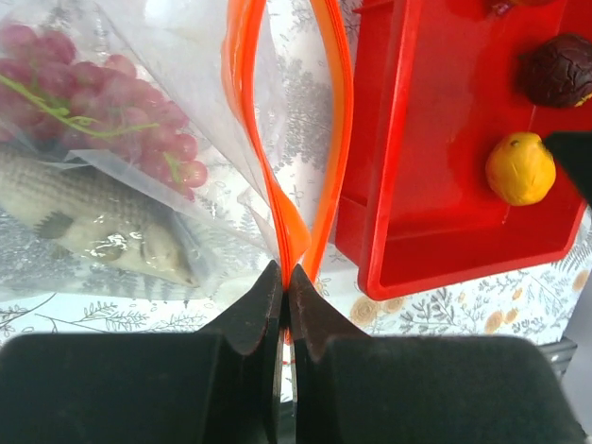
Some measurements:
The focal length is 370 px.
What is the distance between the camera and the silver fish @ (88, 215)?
Approximately 234 mm.

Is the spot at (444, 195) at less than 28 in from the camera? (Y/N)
Y.

